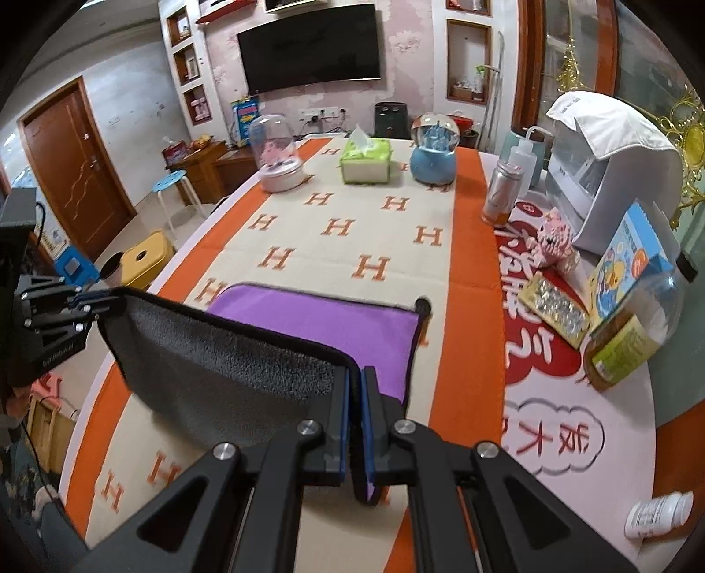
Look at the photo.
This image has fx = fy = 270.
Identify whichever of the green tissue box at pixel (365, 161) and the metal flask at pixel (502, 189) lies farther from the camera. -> green tissue box
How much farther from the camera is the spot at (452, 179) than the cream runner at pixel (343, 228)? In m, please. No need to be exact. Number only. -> 0.07
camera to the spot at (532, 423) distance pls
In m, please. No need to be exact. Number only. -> 0.22
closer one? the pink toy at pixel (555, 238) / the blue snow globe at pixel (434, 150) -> pink toy
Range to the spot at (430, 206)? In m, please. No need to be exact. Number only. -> 0.46
